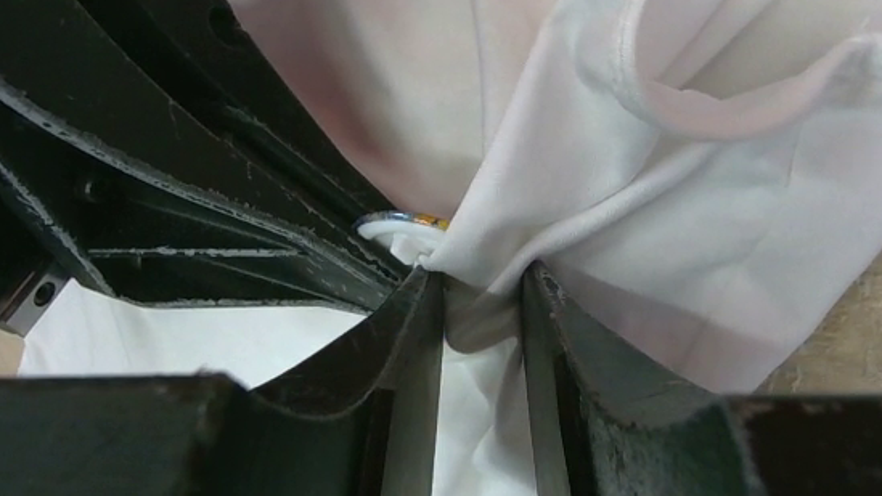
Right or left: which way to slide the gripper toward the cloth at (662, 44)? Right
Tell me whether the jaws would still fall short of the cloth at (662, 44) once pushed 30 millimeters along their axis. No
